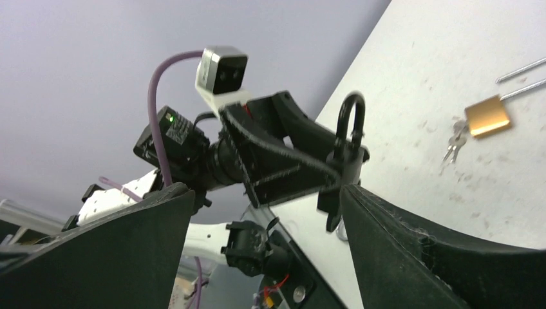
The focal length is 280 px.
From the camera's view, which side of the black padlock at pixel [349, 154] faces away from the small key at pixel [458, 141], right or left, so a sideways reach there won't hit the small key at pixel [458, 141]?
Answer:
Left.
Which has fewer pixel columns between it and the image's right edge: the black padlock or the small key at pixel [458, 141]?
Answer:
The small key.
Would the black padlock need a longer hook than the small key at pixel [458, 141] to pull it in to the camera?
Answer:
No.
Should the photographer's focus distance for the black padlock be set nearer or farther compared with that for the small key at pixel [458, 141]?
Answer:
Nearer.
